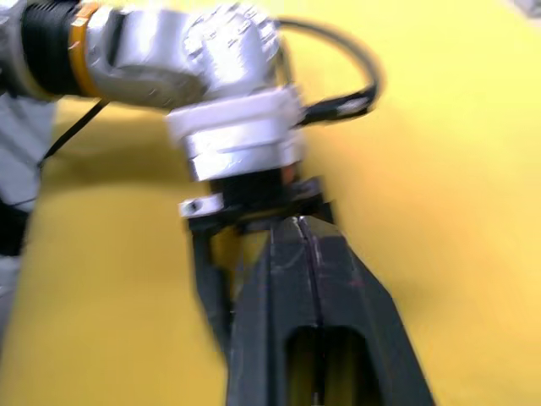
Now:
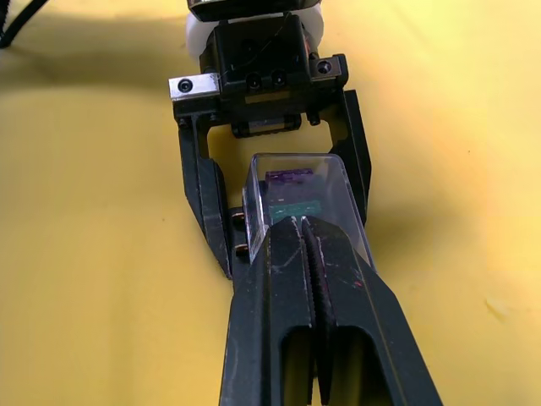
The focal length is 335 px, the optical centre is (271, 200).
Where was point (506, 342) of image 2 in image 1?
out of view
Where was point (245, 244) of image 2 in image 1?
hidden
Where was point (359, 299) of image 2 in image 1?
on the gripper
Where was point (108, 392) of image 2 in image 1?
out of view
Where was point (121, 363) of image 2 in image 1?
out of view
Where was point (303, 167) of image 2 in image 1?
hidden
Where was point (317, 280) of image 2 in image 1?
on the gripper
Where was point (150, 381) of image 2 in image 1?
out of view
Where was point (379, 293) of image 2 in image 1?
on the gripper
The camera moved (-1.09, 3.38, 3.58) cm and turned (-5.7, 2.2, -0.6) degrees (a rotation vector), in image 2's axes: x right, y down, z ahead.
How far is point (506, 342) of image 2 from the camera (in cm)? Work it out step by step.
Same point in image 1: out of view, so can't triangulate
Depth by eye ≈ 13.2 cm
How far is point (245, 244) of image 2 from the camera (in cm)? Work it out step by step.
Same point in image 1: hidden, so can't triangulate
Depth by eye ≈ 13.6 cm
